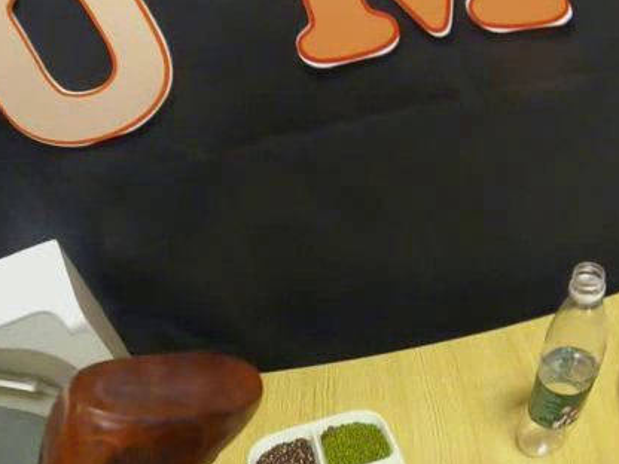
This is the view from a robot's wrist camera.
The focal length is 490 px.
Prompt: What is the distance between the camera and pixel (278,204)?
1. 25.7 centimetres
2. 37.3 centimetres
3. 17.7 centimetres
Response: 2

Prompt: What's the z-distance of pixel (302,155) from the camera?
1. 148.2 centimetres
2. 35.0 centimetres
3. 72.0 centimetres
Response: 2

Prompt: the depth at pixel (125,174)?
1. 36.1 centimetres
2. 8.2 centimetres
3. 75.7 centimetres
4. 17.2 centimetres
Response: 1

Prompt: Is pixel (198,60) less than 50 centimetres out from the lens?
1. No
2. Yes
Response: 2

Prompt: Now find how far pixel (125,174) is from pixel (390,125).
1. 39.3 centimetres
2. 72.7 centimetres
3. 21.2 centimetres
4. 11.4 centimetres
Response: 3

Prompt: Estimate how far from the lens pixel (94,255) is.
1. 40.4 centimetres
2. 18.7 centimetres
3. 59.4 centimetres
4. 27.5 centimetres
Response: 1

